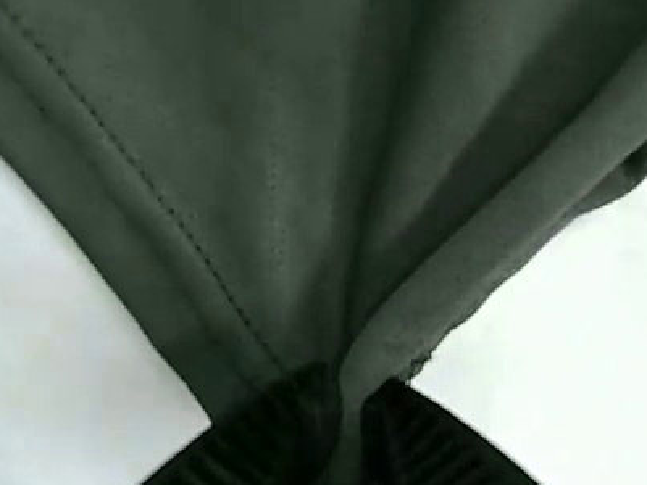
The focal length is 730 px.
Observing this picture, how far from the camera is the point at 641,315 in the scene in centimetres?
13.8

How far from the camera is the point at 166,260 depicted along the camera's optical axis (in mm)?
137

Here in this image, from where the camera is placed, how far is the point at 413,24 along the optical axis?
0.123 m

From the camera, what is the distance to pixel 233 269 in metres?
0.135

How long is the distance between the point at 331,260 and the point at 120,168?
0.132ft

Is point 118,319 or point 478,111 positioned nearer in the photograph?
point 478,111

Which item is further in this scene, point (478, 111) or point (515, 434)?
point (515, 434)

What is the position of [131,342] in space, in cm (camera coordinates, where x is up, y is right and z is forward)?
(-2.0, -3.8, 14.9)

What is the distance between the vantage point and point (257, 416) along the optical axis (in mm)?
113

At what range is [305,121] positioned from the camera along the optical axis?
0.129 metres

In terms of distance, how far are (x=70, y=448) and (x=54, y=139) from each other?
0.068 m

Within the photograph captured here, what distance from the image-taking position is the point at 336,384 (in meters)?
0.129

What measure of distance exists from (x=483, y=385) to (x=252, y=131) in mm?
68

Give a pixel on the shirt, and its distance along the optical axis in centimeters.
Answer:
(355, 137), 12.9 centimeters

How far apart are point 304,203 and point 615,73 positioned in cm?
5.8

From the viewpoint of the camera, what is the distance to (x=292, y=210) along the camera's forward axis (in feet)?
0.434

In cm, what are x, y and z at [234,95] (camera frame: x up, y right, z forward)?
(2.5, -1.5, 12.9)
